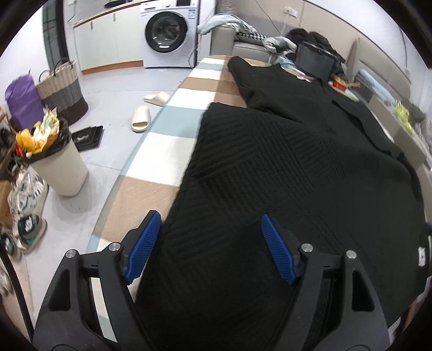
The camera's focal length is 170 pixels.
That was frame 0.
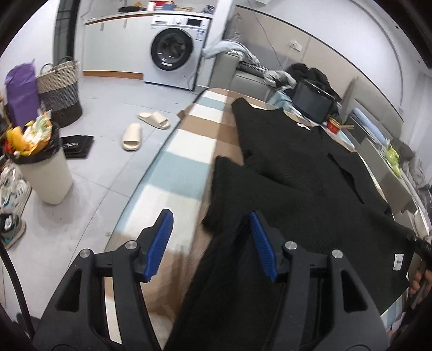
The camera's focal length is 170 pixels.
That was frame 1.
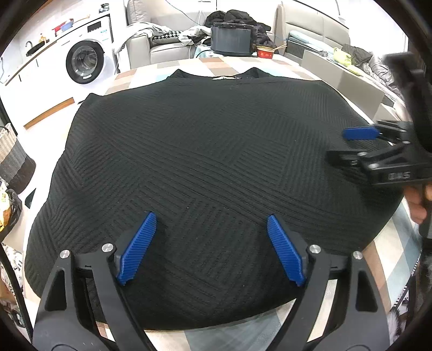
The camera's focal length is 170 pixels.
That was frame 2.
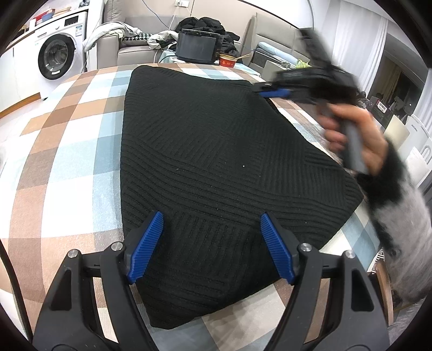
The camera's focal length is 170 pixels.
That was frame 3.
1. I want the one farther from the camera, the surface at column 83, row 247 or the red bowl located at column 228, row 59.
The red bowl located at column 228, row 59.
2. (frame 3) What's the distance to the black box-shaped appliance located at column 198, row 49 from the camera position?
76cm.
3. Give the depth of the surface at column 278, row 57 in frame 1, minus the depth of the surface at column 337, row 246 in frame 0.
166cm.
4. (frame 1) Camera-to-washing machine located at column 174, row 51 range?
145cm.
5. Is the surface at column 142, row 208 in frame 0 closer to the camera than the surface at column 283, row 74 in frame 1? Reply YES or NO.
YES.
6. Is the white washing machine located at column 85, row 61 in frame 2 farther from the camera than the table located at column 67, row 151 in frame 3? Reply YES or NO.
YES.
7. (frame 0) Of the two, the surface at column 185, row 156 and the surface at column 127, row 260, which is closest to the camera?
The surface at column 127, row 260.
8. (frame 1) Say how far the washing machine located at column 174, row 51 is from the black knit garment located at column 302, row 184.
186cm.
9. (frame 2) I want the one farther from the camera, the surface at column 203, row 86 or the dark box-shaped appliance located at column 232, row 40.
The dark box-shaped appliance located at column 232, row 40.
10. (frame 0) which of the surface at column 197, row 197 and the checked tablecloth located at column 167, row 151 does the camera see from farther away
The checked tablecloth located at column 167, row 151.
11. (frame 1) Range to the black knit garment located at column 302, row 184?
21cm.
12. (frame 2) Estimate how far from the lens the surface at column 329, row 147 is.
17cm.
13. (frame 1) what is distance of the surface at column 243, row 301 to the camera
9cm.
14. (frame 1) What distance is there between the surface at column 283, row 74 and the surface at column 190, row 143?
153cm.
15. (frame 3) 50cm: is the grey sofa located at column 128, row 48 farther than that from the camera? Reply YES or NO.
YES.
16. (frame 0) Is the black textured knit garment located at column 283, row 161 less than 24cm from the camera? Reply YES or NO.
YES.
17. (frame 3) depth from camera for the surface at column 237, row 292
9cm.
